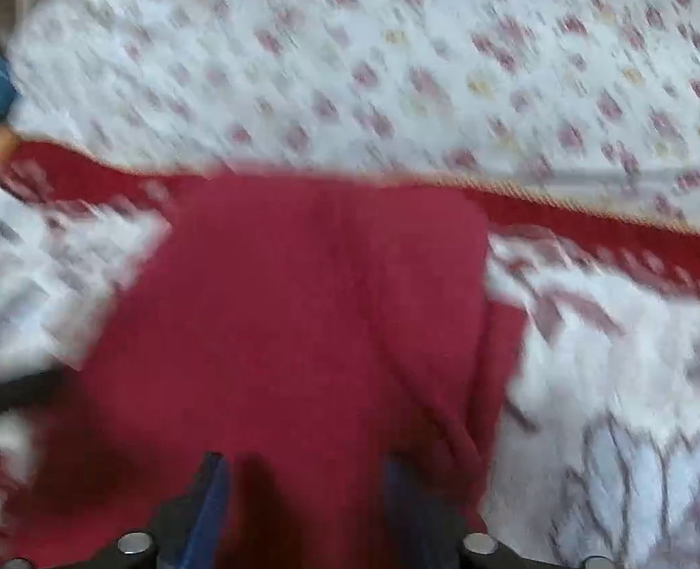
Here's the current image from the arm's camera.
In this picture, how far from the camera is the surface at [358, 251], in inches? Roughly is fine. 7 inches
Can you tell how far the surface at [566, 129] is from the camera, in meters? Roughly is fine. 0.36 meters
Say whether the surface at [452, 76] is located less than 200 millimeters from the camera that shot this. Nope
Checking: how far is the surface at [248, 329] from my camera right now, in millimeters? 154 millimeters
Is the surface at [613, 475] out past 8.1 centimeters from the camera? Yep
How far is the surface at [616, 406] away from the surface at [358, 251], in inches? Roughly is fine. 6 inches
